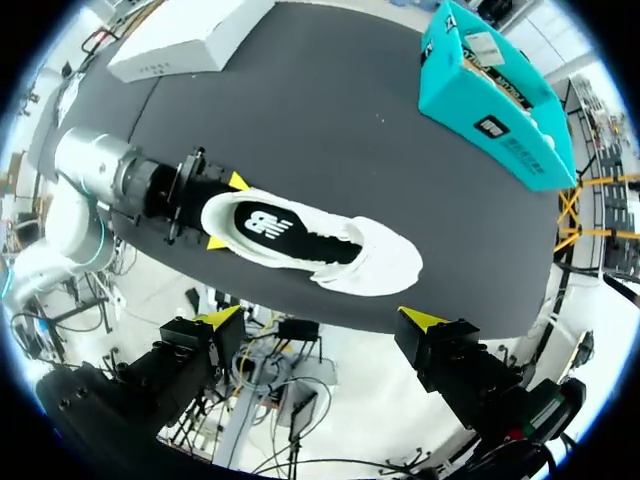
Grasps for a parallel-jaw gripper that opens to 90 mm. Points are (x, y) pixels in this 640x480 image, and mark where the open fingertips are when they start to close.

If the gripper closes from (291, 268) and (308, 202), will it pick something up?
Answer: Yes

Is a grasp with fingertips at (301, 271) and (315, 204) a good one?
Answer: Yes

